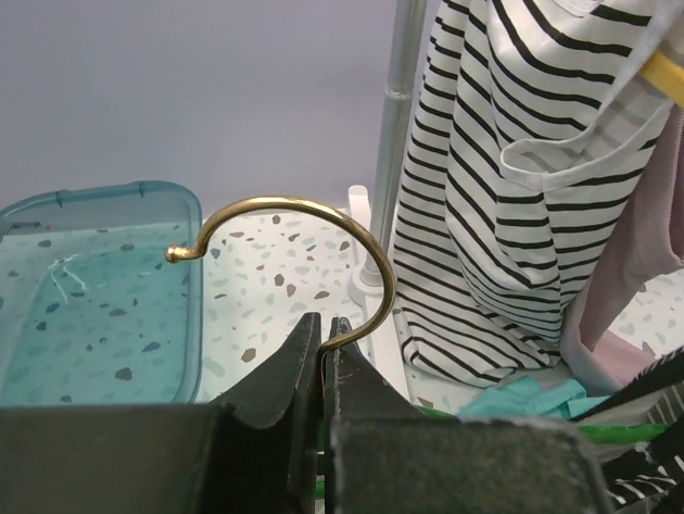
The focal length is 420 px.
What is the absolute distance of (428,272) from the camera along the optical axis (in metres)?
0.517

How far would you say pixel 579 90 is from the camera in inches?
9.61

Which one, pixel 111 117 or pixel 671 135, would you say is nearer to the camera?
pixel 671 135

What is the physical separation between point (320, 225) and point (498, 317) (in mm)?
285

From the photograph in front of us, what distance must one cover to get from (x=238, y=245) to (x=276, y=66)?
0.775ft

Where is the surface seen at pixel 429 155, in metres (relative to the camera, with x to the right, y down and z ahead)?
(0.094, -0.109, 0.455)

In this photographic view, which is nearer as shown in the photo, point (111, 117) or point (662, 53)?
point (662, 53)

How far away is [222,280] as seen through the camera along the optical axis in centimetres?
54.3

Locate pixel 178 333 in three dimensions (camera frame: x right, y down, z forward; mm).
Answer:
(-187, 87, 486)

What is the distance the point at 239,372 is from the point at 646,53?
42.3 cm

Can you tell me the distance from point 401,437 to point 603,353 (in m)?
0.500

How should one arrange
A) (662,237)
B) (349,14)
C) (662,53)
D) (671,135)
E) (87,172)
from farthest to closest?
(87,172)
(349,14)
(662,237)
(671,135)
(662,53)

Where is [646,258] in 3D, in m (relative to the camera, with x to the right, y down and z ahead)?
(0.196, 0.001, 0.266)

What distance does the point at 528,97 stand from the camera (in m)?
0.270

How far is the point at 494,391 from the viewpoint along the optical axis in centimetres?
41.9

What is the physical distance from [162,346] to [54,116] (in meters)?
0.322

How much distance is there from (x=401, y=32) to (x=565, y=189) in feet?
0.539

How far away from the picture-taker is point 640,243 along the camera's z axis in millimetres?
266

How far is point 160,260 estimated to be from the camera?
22.29 inches

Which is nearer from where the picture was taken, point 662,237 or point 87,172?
point 662,237

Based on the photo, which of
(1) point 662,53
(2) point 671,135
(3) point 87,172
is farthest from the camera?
(3) point 87,172

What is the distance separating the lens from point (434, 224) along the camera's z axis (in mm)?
496

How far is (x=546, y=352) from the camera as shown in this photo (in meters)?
0.443
